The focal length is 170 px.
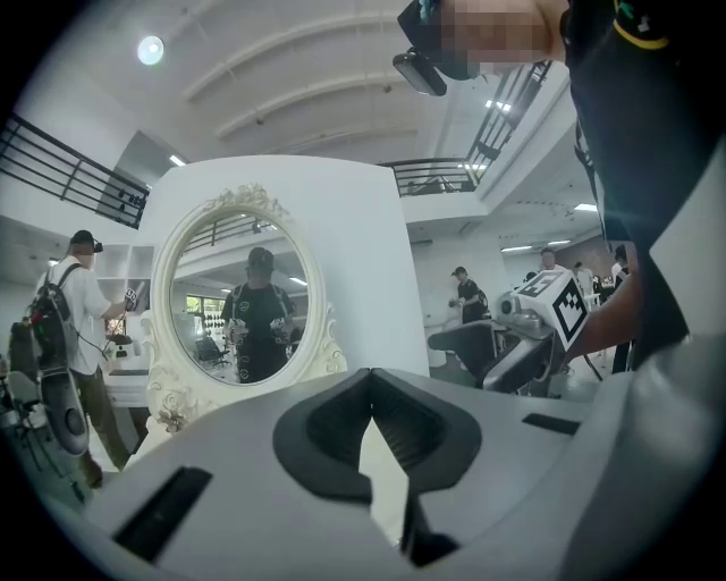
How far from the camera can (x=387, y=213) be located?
3.445ft

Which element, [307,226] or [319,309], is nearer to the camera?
[319,309]

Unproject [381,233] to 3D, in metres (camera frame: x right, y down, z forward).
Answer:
(0.110, -0.329, 1.026)

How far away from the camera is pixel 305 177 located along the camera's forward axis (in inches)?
40.12

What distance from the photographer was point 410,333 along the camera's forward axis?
0.961 metres

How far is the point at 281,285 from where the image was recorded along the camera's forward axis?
636 millimetres

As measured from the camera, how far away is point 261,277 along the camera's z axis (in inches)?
23.67

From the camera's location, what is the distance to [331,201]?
100.7 cm

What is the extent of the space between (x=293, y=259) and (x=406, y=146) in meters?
3.743

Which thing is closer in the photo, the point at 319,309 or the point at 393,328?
the point at 319,309

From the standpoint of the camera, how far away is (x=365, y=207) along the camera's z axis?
103.3 cm

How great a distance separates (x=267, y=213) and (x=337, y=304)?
1.837ft

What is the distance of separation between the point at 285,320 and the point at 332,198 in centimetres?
80.6

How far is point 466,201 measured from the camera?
2.559 meters

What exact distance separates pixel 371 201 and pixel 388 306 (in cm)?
68.0

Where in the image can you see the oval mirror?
(238,301)

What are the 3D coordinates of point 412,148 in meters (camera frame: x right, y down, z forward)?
(0.998, -2.857, 2.904)
